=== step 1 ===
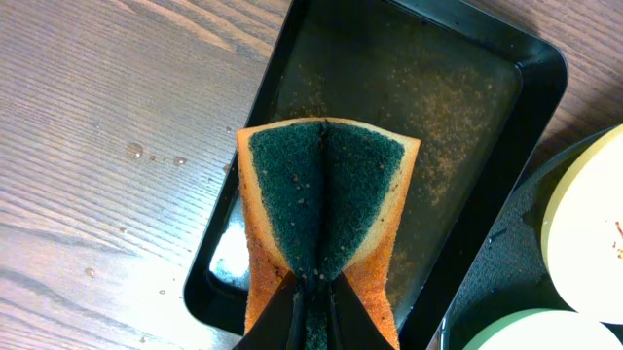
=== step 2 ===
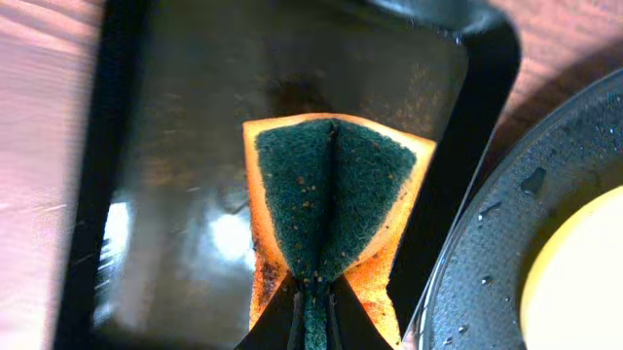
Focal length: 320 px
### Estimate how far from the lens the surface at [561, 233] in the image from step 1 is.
From where the picture was taken, the surface at [561, 233] in the image from step 1 is about 25.1 cm away.

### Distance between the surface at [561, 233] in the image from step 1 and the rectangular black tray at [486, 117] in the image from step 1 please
Measured in 3D, the distance from the surface at [561, 233] in the image from step 1 to the rectangular black tray at [486, 117] in the image from step 1 is 11.2 cm.

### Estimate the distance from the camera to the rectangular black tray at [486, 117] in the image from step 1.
Measured from the camera, the rectangular black tray at [486, 117] in the image from step 1 is 24.7 cm away.

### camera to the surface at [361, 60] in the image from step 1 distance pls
As far as I can tell, the surface at [361, 60] in the image from step 1 is 23.6 cm from the camera.

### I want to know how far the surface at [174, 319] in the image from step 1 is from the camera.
Seen from the camera, the surface at [174, 319] in the image from step 1 lies at a depth of 27.0 cm.

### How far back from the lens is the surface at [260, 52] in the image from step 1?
In camera coordinates, the surface at [260, 52] in the image from step 1 has a depth of 23.4 cm.

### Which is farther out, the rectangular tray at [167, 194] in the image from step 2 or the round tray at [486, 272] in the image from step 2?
Comparing the round tray at [486, 272] in the image from step 2 and the rectangular tray at [167, 194] in the image from step 2, the more distant object is the round tray.

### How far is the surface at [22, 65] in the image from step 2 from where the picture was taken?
The scene depth at the surface at [22, 65] in the image from step 2 is 16.8 cm.

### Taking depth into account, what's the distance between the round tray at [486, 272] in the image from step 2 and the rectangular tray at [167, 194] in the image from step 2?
The rectangular tray at [167, 194] in the image from step 2 lies at a distance from the round tray at [486, 272] in the image from step 2 of about 21.7 cm.

